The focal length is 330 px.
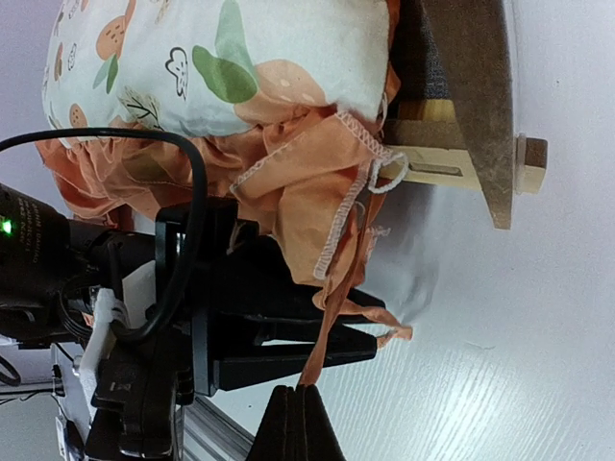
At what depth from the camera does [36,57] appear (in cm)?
44.5

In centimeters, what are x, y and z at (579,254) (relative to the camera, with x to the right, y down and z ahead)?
(15.0, 1.3, 13.3)

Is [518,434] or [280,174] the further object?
[518,434]

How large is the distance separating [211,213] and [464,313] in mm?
146

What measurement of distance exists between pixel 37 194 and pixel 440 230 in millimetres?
709

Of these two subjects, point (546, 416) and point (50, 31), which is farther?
point (50, 31)

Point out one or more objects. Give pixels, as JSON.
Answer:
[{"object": "thin orange tie strap", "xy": [321, 345]}]

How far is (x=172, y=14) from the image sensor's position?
0.11 meters

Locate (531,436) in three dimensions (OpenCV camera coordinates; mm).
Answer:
(133, 118, 132)

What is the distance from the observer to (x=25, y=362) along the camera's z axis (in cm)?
54.6

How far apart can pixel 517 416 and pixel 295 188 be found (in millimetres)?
177

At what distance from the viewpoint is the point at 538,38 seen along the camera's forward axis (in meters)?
0.15

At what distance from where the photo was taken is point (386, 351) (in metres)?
0.20

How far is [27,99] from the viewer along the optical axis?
457 millimetres

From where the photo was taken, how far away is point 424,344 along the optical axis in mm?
181

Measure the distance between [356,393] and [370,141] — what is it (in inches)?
6.99

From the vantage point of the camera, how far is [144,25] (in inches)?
4.85

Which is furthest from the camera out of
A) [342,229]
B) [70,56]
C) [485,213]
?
[70,56]
